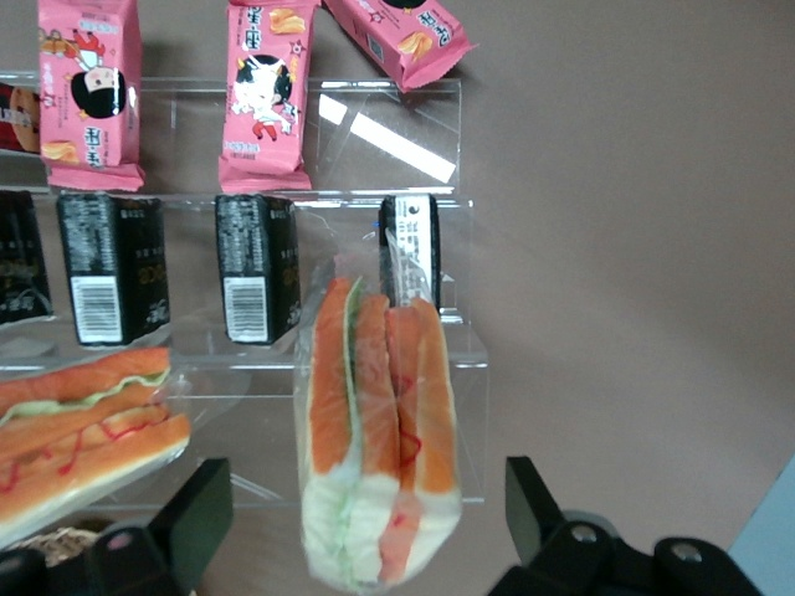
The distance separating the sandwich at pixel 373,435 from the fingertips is 0.9in.
